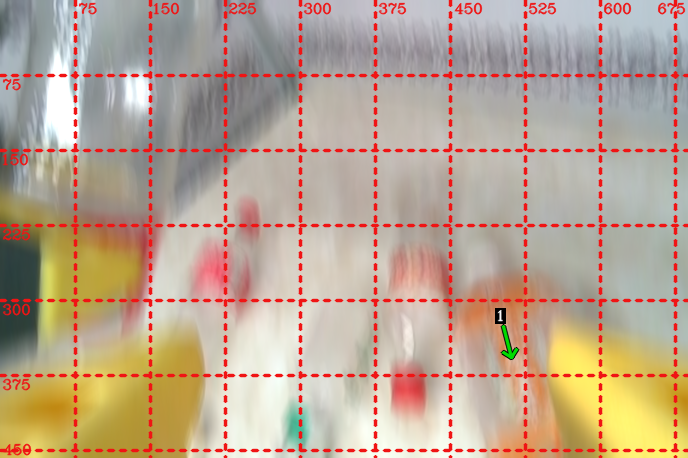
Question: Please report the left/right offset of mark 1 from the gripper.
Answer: Right 104 mm.

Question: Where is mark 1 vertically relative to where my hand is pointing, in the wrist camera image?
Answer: Down 203 mm.

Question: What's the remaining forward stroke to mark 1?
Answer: 189 mm.

